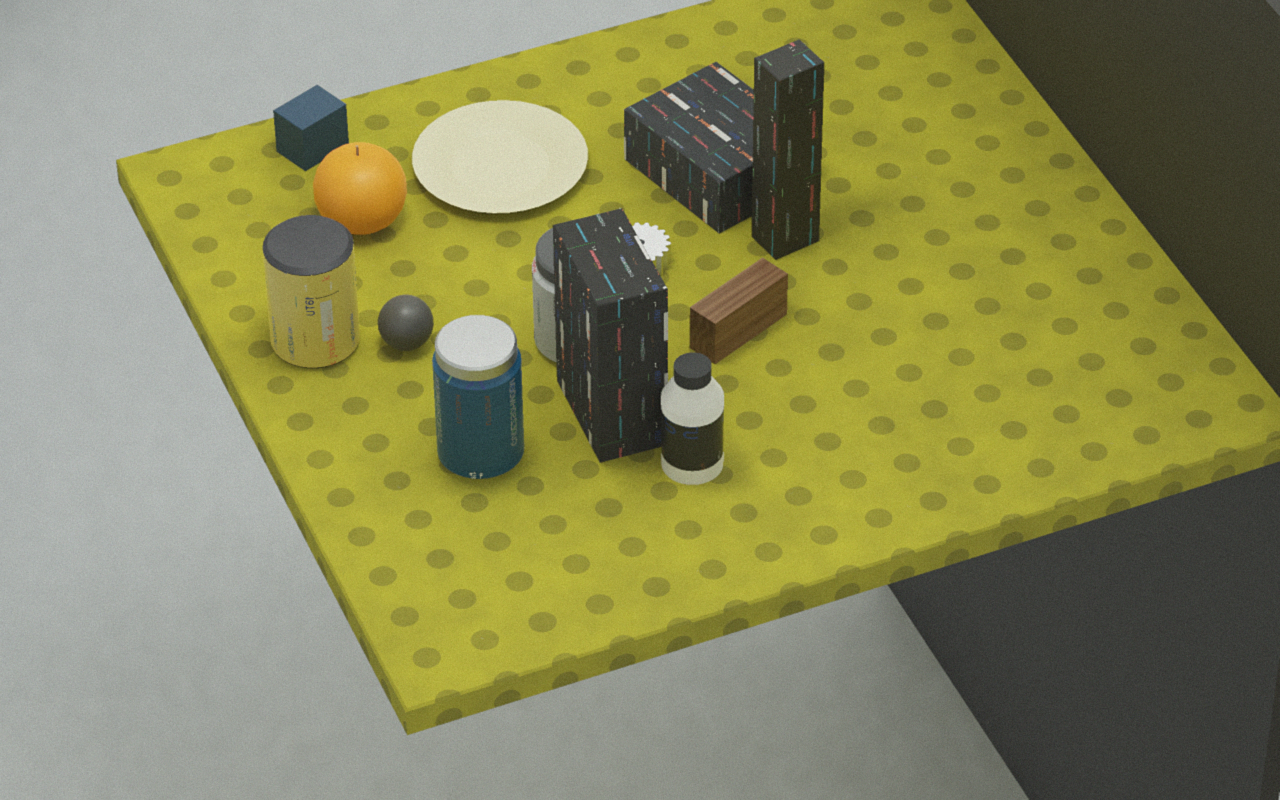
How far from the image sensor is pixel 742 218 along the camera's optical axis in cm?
360.9

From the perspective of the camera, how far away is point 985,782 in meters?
4.275

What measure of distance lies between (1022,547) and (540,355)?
0.766m

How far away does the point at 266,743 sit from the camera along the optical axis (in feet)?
14.174

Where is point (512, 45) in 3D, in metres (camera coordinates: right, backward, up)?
(-0.156, -5.160, 0.433)

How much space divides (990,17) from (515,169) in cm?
46.6

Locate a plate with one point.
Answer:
[499, 156]

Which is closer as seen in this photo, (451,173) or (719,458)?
(719,458)

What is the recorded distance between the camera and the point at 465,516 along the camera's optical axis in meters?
3.351

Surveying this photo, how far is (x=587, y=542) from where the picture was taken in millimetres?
3329

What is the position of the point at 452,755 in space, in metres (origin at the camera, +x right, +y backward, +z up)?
(-0.191, -4.307, -0.363)

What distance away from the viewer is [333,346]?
346.4 centimetres

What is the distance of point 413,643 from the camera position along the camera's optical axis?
325.0 cm

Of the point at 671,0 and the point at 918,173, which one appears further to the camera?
the point at 671,0

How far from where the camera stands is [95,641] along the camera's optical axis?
442.7 cm

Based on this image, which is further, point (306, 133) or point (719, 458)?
point (306, 133)

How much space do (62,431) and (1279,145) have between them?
1.778 metres

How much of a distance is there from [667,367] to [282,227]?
13.62 inches
